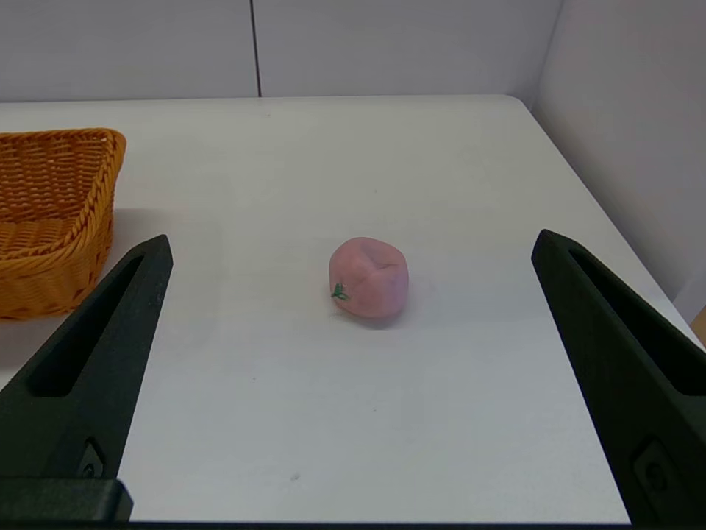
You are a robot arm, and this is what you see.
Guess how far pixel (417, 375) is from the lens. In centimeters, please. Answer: 35.2
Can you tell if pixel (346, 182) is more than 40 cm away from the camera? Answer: Yes.
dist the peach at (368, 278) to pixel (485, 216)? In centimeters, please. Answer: 19.3
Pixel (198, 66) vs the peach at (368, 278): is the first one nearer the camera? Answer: No.
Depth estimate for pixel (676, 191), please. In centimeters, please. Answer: 47.2
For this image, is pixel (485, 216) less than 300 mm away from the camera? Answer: No.
